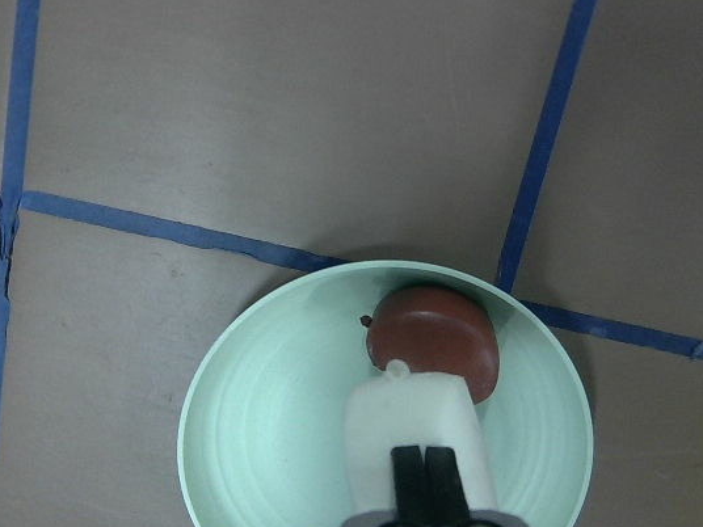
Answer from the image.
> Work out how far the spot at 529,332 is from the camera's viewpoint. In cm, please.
28.1 cm
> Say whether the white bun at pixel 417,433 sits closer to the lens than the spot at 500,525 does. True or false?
false
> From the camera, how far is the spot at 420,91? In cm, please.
27.9 cm
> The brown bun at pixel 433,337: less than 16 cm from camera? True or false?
false
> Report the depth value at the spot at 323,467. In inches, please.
12.4 in
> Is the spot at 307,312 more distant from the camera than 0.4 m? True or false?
false
